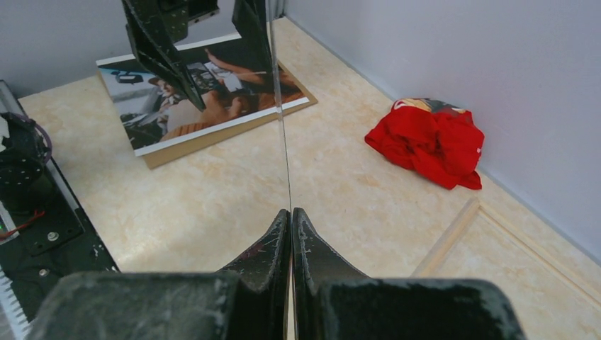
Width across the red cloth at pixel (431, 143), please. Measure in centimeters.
About 13.8 centimeters across.
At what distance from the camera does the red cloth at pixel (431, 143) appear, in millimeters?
That's 655 millimeters.
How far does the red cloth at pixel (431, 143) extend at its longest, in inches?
Maybe 9.4 inches.
